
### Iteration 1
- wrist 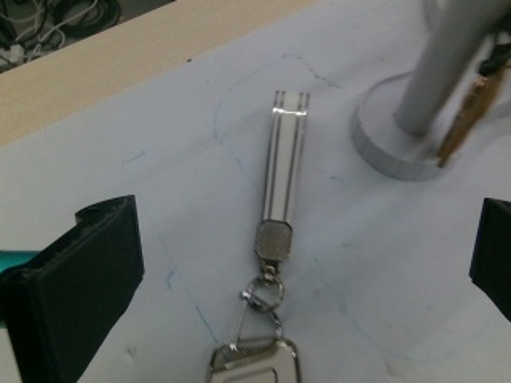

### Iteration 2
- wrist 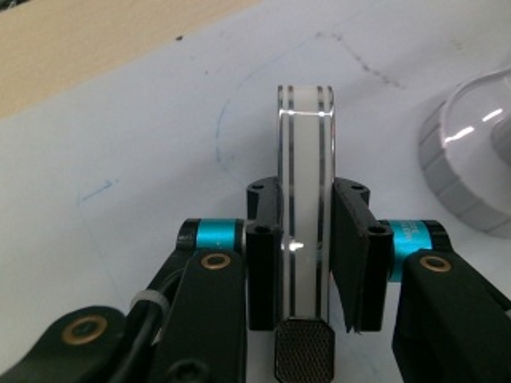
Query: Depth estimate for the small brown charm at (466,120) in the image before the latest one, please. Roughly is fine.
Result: 134mm
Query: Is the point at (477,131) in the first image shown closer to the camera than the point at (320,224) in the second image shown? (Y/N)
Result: N
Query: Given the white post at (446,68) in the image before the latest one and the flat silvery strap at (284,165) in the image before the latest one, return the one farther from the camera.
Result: the flat silvery strap
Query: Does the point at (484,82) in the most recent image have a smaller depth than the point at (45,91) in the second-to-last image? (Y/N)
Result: Y
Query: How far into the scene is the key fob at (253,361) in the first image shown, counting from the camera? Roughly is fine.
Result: 131mm
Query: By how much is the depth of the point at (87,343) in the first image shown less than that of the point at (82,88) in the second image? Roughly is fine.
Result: 76mm
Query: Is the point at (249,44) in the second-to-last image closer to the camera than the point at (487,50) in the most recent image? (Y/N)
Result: N
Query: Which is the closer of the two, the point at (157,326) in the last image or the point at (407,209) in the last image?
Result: the point at (157,326) in the last image
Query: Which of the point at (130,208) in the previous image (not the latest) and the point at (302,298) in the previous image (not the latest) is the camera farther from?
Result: the point at (302,298) in the previous image (not the latest)
